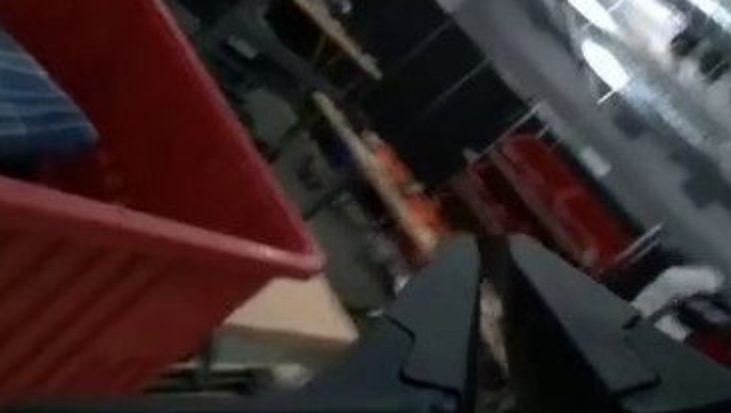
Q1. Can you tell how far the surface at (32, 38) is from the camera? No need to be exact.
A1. It's about 0.7 metres away.

